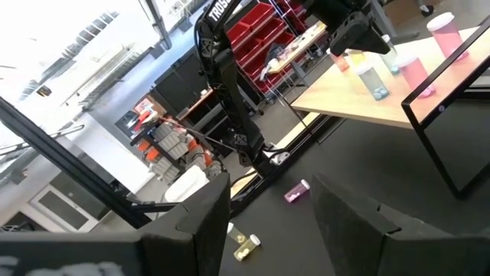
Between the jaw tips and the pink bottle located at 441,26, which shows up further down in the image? the jaw tips
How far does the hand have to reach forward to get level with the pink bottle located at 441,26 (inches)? 9.8
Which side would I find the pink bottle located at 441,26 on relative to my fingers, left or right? right
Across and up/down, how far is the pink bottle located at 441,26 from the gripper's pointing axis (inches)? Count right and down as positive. 9.4, -3.2
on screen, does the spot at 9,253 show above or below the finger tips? below
